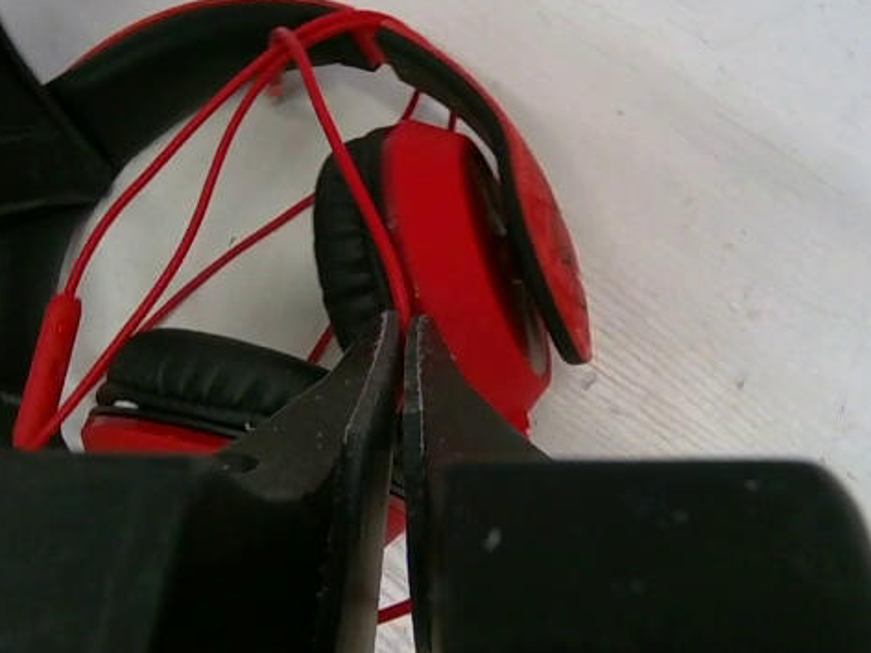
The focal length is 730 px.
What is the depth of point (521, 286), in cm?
18.3
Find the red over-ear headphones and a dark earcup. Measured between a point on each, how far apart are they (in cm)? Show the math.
Red over-ear headphones: pixel (423, 233), depth ≈ 16.6 cm
Dark earcup: pixel (178, 377), depth ≈ 16.6 cm
Difference in the image plane ≈ 6.6 cm
Depth difference = 16.6 - 16.6 = 0.0 cm
Distance = sqrt(difference in the image plane^2 + depth difference^2) = sqrt(6.6^2 + 0.0^2) = 6.6 cm
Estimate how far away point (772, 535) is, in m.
0.032
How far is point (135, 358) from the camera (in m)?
0.170
